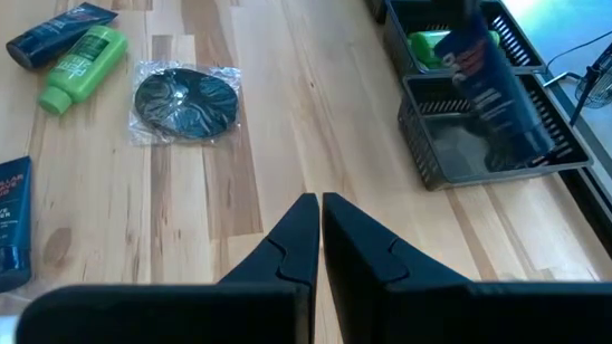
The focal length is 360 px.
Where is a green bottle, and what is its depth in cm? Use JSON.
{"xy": [79, 70], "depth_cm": 32.0}
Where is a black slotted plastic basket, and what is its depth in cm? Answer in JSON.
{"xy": [459, 160], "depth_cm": 36.8}
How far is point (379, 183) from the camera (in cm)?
34.0
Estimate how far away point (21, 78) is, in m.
0.333
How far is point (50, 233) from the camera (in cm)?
26.9
